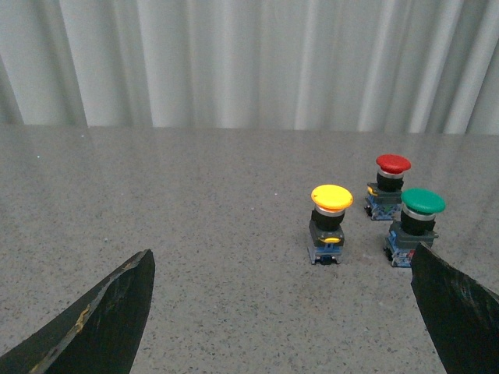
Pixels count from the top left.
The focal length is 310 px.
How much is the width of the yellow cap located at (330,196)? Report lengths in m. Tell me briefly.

Looks like 0.038 m.

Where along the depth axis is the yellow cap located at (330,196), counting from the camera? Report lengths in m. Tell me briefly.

I'd estimate 0.290 m.

